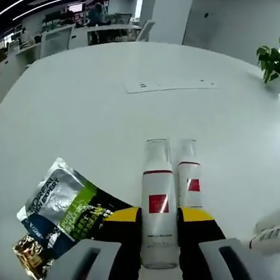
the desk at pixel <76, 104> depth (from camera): 27 cm
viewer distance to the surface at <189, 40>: 258 cm
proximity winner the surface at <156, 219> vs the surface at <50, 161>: the surface at <156, 219>
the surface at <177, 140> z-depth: 22 cm
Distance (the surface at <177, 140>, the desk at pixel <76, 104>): 22 cm
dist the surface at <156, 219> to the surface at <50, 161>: 18 cm
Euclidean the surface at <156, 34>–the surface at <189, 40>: 111 cm
